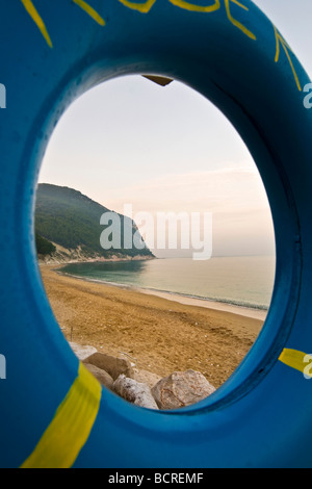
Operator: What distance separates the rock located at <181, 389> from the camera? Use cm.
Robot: 388.0
